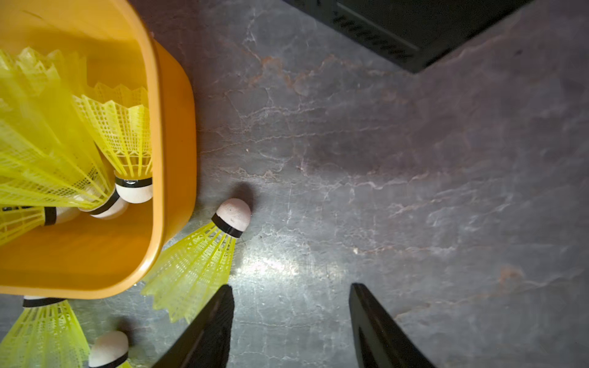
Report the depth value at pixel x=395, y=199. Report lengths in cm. About 17.2 cm.
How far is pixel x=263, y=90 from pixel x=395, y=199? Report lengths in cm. About 13.7 cm.
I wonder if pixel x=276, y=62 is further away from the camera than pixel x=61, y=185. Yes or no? Yes.
